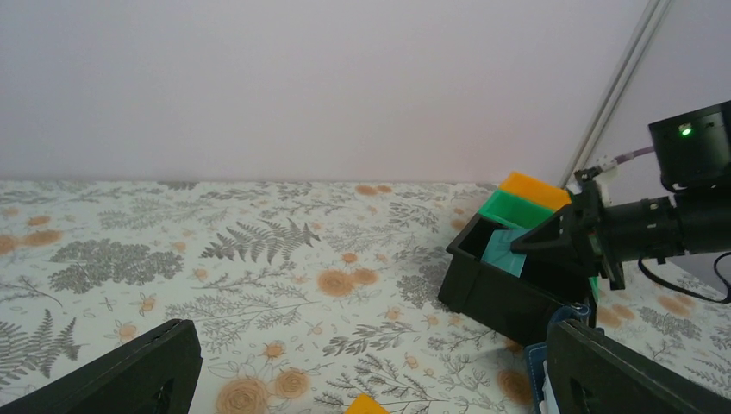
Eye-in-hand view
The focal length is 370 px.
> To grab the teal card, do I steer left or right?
right
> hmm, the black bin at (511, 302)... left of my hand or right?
right
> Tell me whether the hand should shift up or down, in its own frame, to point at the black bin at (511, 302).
down
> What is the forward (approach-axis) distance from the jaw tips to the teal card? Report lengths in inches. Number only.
11.6
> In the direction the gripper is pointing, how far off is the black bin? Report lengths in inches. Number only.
9.8
